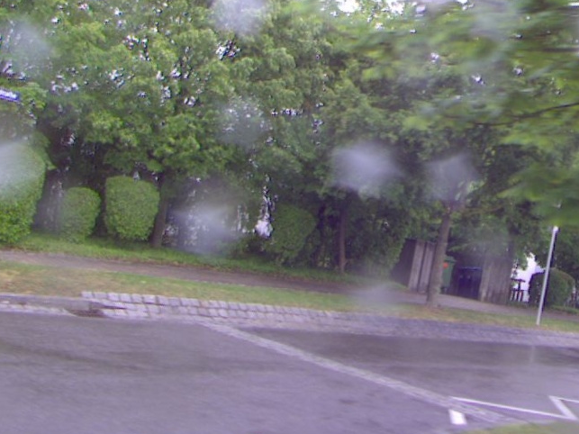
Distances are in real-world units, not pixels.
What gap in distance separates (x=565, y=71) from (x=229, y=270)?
1594cm

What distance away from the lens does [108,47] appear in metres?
21.1

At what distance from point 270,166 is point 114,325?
1001 centimetres

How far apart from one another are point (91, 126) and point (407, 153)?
8030 mm

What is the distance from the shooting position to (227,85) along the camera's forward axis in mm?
20203

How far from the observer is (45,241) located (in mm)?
20353

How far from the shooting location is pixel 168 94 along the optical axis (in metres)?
20.8

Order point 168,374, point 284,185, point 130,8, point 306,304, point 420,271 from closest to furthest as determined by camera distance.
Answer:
point 168,374 → point 306,304 → point 130,8 → point 284,185 → point 420,271

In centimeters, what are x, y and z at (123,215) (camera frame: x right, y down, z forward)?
(-361, -1, 2053)

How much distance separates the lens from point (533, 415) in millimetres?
9730

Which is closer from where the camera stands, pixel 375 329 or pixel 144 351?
pixel 144 351

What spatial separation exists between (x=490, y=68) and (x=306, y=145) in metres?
17.0

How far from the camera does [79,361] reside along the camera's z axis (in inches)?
358

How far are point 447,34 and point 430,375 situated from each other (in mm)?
7723

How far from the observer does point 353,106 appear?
17.3 meters

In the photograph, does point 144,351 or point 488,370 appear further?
point 488,370

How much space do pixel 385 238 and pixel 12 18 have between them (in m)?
12.0

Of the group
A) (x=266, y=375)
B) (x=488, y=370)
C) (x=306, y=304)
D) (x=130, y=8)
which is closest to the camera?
(x=266, y=375)

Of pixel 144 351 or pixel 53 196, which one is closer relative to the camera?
pixel 144 351

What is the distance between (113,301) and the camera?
526 inches

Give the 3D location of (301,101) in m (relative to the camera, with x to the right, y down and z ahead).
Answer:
(0.35, -2.72, 22.11)

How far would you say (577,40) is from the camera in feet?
16.5

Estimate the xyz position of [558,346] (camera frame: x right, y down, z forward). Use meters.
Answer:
(6.18, 2.86, 19.65)
